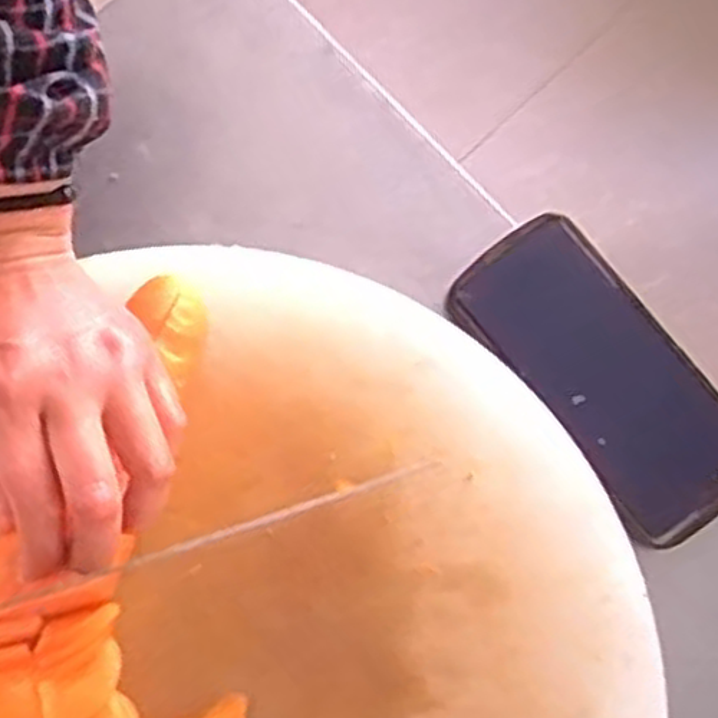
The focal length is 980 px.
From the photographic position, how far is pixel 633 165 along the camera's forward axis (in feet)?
4.975

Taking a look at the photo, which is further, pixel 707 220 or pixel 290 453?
pixel 707 220

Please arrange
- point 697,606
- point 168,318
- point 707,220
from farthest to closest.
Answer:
point 707,220 → point 697,606 → point 168,318

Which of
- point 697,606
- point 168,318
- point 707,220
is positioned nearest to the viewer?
point 168,318

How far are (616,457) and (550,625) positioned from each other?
0.089 metres

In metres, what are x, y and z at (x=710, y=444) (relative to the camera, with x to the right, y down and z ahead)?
(0.172, 0.042, 0.483)

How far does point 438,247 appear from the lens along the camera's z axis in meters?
0.504

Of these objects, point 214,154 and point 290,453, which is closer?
point 290,453

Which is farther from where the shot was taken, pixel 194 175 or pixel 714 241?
pixel 714 241

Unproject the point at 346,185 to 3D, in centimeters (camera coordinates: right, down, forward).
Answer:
(-0.6, -8.8, 50.2)

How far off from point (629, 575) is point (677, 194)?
120.6 cm

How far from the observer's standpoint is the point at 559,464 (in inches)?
17.93

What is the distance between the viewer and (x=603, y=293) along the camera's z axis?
489 millimetres

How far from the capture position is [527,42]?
1.455m

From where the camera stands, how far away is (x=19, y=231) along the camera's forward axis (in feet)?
1.272

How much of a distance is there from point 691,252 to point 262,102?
1294 mm

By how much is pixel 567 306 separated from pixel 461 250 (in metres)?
0.061

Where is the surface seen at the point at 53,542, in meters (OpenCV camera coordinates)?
(-0.113, 0.068, 0.361)

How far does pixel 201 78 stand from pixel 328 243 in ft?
0.355

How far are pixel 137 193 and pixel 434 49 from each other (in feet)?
3.534

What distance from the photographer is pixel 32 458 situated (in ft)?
1.159

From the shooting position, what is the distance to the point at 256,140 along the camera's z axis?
1.654ft

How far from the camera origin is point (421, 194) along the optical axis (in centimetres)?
50.6
